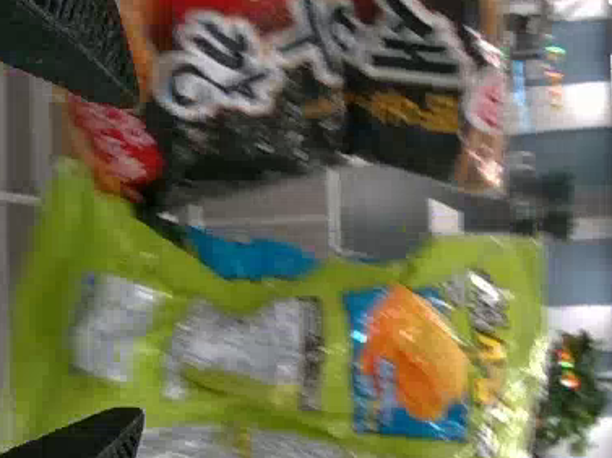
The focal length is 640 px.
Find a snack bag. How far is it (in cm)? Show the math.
Position in the image: (338, 411)
Opposite edges: (11, 348), (531, 436)
Size in the image = √((531 - 11)² + (436 - 348)²) = 527 px
True size ≈ 22.4 cm
Distance from the camera = focal length × true size / size in the image = 640 × 22.4 / 527 = 27.2 cm
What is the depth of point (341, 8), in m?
0.262
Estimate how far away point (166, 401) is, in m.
0.257
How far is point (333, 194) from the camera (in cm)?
32.9
